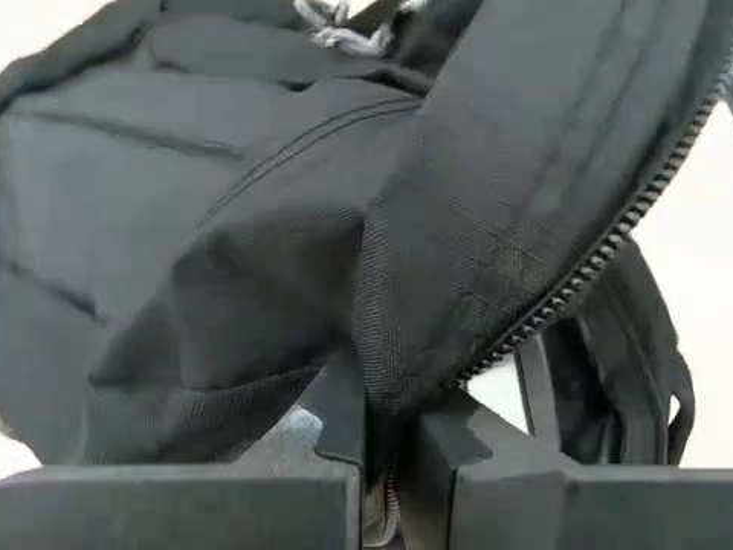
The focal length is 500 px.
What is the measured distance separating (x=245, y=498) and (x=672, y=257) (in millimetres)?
388

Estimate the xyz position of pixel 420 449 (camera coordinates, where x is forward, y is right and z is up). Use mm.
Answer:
(72, 8, -25)

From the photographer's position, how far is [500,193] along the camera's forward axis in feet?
0.26

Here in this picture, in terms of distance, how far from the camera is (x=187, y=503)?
0.03 meters

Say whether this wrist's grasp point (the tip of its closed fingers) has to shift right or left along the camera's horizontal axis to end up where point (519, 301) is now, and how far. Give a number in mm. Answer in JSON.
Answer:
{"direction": "right", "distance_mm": 21}

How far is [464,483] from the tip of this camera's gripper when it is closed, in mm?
55

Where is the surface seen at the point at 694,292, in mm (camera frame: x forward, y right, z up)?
(342, 217, -12)

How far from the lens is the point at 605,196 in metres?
0.08

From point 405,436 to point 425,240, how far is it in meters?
0.03

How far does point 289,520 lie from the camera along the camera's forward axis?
35 mm

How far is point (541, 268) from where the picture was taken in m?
0.08

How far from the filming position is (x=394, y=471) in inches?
3.39

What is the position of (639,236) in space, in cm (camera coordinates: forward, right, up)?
(36.2, 19.1, 2.7)

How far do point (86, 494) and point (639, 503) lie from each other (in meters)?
0.04

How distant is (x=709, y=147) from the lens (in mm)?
394

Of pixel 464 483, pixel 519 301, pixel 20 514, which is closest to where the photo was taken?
pixel 20 514

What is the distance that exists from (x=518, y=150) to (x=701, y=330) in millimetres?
320

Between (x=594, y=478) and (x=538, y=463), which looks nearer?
(x=594, y=478)

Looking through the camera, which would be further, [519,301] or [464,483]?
[519,301]

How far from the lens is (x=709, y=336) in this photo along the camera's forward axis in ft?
1.08

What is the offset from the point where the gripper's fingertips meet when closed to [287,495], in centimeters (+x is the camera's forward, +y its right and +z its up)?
(-7.6, -0.8, 0.5)

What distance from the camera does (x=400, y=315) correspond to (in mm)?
80

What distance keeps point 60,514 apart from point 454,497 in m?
0.04

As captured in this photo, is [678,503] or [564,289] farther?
[564,289]

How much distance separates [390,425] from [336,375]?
0.043 ft

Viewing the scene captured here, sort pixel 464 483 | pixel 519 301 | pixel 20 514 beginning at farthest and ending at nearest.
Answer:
pixel 519 301, pixel 464 483, pixel 20 514
